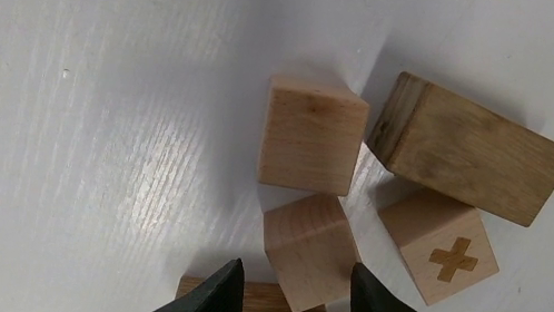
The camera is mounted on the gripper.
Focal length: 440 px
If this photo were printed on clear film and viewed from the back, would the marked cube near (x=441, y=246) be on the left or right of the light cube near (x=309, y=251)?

Left.

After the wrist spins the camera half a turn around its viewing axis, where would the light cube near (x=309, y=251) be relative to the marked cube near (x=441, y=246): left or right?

Right.

